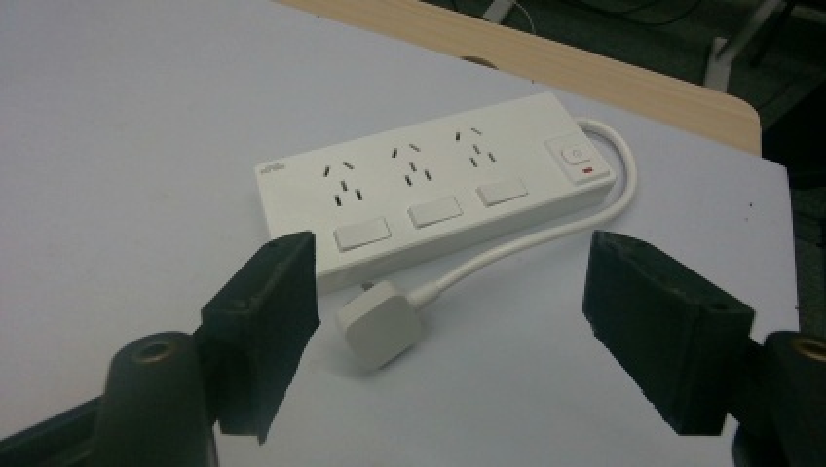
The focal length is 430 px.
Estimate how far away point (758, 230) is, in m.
0.281
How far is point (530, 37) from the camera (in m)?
0.416
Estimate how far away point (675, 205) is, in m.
0.288
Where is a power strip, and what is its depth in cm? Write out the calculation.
Pixel: (406, 193)
Opposite edges: (272, 233), (596, 150)
Apparent size = √((596 − 272)² + (233 − 150)²) = 334 px
Physical size ≈ 20.7 cm
Depth = focal length × physical size ÷ apparent size = 430 × 20.7 ÷ 334 = 26.6 cm
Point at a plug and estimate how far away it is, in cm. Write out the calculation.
Pixel: (380, 322)
Opposite edges: (348, 346), (409, 303)
Apparent size = √((409 − 348)² + (346 − 303)²) = 75 px
Physical size ≈ 3.5 cm
Depth = focal length × physical size ÷ apparent size = 430 × 3.5 ÷ 75 = 20.1 cm
